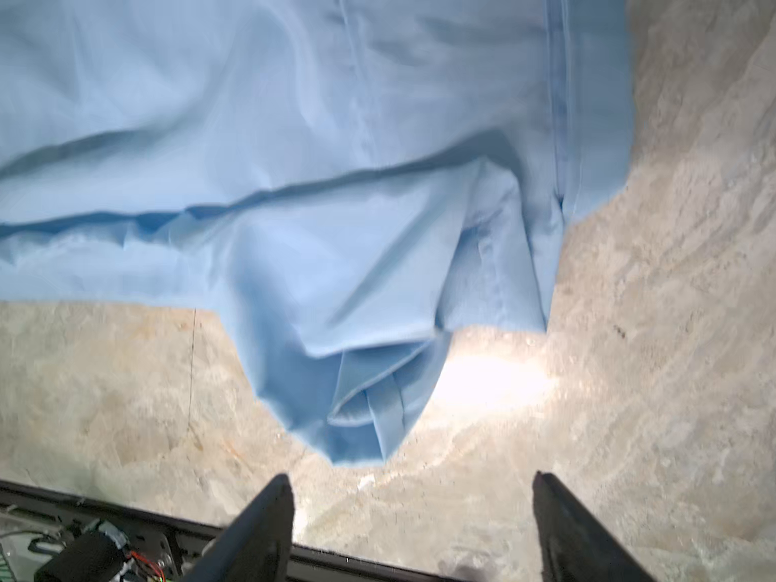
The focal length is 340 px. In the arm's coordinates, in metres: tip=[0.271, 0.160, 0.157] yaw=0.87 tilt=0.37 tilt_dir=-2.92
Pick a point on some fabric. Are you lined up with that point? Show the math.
Fabric: pixel (332, 171)
Going straight down, the gripper lands at: (471, 321)
Gap right in the picture ≈ -0.080 m
Gap up in the picture ≈ 0.091 m
Picture right, in the arm's axes = (cos(yaw), sin(yaw)) = (cos(0.87), sin(0.87)) = (0.645, 0.764)
Picture up, in the arm's axes = (-sin(yaw), cos(yaw)) = (-0.764, 0.645)
Move = gap right × picture right + gap up × picture up = -0.080 × (0.645, 0.764) + 0.091 × (-0.764, 0.645) = (-0.121, -0.002) m
Goal = tip + move = (0.271, 0.160) + (-0.121, -0.002) = (0.150, 0.158) m
Distance to move = √((-0.121)² + (-0.002)²) = 0.121 m
Lined up (within 0.02 m)? 0.121 ≥ 0.02, so no
